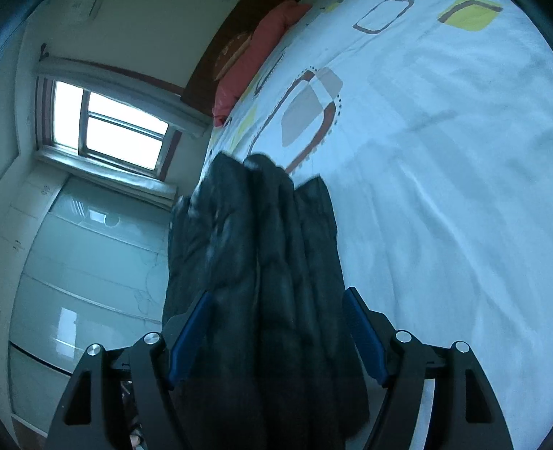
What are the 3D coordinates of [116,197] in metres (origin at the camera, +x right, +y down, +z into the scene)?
(-1.917, -0.350, 2.162)

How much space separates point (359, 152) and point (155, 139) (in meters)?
2.367

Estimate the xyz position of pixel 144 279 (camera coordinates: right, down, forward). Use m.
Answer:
(-1.337, 0.529, 1.924)

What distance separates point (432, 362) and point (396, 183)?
121mm

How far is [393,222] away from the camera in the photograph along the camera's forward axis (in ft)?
0.448

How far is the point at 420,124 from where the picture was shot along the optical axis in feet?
0.435

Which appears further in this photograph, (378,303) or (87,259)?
(87,259)

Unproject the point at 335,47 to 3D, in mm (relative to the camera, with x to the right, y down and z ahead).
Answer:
(102, -312, 291)

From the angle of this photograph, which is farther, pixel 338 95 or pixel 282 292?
pixel 338 95

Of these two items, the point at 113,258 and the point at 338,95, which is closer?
the point at 338,95

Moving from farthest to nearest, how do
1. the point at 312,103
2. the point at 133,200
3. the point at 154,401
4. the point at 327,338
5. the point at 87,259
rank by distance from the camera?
the point at 133,200 > the point at 87,259 > the point at 312,103 > the point at 327,338 > the point at 154,401

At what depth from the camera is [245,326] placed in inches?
4.06

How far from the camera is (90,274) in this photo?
1.564 meters

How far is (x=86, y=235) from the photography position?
1.711 meters

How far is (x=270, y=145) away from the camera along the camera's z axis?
0.361m

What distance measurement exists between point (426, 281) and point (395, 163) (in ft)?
0.293

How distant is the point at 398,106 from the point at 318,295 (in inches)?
6.69

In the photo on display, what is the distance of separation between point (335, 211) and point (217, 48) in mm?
1681

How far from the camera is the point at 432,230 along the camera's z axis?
0.111m

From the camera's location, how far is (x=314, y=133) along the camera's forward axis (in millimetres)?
251

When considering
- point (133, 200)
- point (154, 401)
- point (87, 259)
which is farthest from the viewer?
point (133, 200)

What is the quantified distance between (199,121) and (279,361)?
192.7cm

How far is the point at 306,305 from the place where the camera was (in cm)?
12.0
